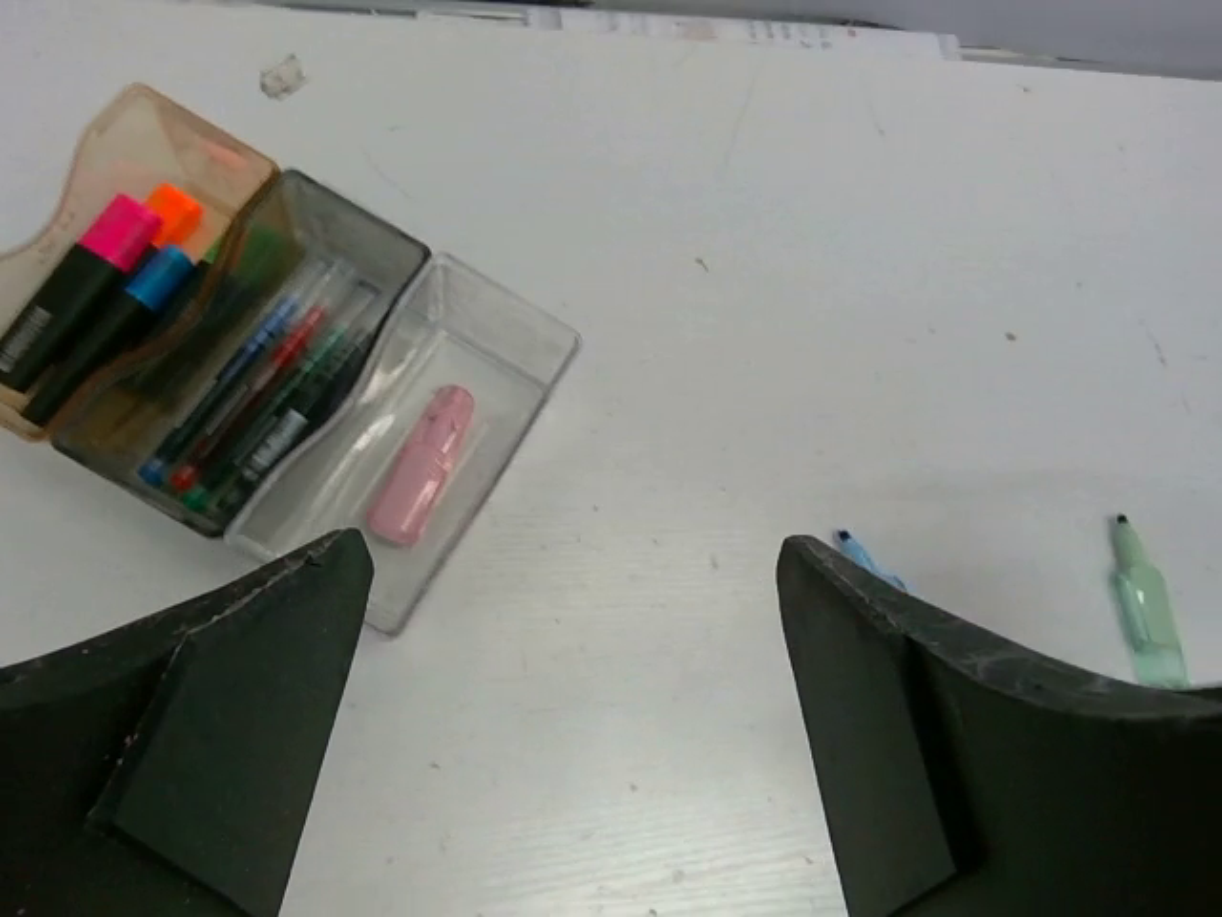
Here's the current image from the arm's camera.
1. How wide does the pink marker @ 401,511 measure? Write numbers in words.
Twenty-seven millimetres
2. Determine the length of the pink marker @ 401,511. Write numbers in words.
Eighty-seven millimetres
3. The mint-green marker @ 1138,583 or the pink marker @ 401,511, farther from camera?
The mint-green marker
